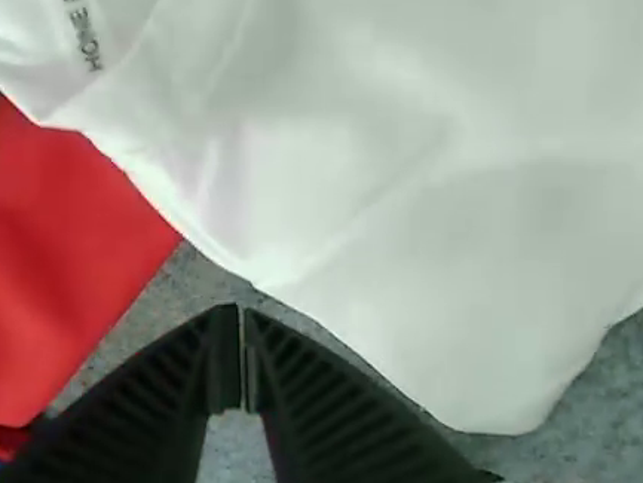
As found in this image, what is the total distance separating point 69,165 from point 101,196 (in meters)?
0.011

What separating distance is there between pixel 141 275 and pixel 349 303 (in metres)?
0.063

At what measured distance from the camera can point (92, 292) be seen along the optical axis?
16.5 centimetres

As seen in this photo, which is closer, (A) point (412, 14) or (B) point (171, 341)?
(B) point (171, 341)

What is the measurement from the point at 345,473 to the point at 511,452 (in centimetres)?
17.1

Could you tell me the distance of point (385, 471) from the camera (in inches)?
3.55

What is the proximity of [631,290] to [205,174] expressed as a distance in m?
0.138

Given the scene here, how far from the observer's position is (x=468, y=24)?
0.163 meters

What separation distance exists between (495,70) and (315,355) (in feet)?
0.309

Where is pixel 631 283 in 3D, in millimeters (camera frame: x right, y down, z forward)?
(94, 12, 213)

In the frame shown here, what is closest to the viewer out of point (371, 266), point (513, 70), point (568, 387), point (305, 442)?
point (305, 442)

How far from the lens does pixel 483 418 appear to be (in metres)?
0.233

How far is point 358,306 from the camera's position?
0.663ft

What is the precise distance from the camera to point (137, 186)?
15.6 cm

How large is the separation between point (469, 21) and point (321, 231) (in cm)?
6.5

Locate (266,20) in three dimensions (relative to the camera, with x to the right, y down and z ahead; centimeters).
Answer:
(-1.2, -5.0, 15.0)

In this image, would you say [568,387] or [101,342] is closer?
[101,342]

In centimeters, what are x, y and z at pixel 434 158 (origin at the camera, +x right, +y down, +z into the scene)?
(3.0, -2.2, 18.1)

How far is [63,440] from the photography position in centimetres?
9.2

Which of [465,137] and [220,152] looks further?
[465,137]

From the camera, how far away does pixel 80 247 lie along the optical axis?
158 millimetres

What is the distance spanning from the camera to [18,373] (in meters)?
0.172

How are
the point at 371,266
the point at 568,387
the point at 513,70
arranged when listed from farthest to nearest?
1. the point at 568,387
2. the point at 371,266
3. the point at 513,70
